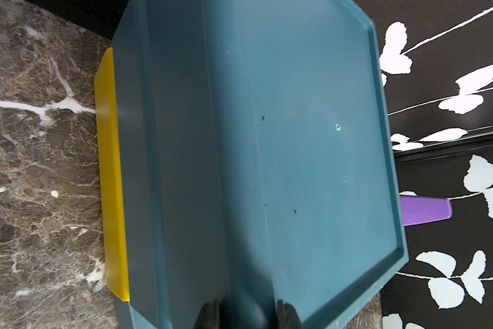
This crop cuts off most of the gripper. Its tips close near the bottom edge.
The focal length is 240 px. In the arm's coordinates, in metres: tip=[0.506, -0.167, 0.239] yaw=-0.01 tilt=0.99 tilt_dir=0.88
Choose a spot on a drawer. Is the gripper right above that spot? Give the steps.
Drawer: pixel (288, 156)
Spot straight below the gripper: (129, 275)
Offset right in the image ≈ 0.020 m
Offset up in the image ≈ 0.065 m
Image right, in the arm's axes = (cos(yaw), sin(yaw)) = (cos(-0.01), sin(-0.01)) = (1.000, -0.010)
Image up, in the arm's axes = (-sin(yaw), cos(yaw)) = (0.010, 1.000)
Move = offset right · image right + offset up · image up = 0.020 · (1.000, -0.010) + 0.065 · (0.010, 1.000) = (0.021, 0.065) m
New position = tip + move = (0.506, -0.167) + (0.021, 0.065) = (0.527, -0.102) m
Distance to move = √(0.021² + 0.065²) = 0.068 m
Lined up (within 0.02 m)? 0.068 ≥ 0.02, so no
